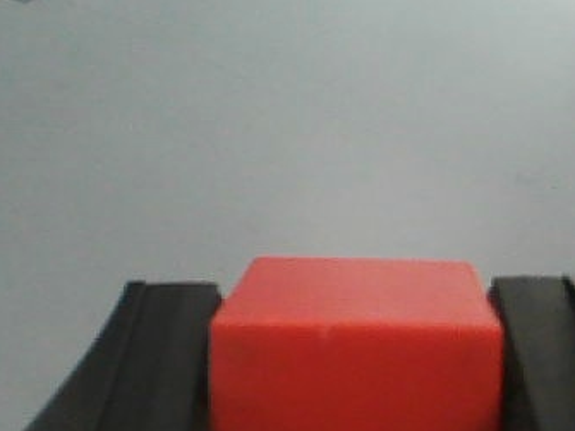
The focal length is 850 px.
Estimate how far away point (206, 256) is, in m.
1.350
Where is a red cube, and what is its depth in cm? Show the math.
Pixel: (357, 366)
Opposite edges: (211, 401), (500, 401)
Size in the image = 500 - 211 = 289 px
True size ~ 3.5 cm
Distance from the camera = focal length * true size / size in the image = 850 * 3.5 / 289 = 10.3 cm
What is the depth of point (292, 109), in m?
1.626
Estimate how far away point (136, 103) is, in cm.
160.9
